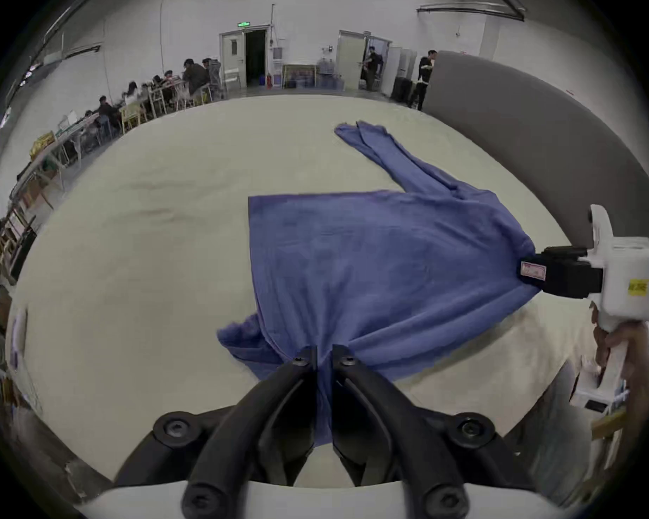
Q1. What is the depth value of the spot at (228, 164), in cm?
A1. 33.2 centimetres

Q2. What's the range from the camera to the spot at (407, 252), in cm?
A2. 21.3 centimetres

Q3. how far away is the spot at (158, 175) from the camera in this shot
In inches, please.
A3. 12.2 inches

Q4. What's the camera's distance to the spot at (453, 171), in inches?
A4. 16.6 inches

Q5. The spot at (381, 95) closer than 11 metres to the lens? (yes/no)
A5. Yes

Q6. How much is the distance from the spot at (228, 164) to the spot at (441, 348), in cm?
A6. 43.9 centimetres

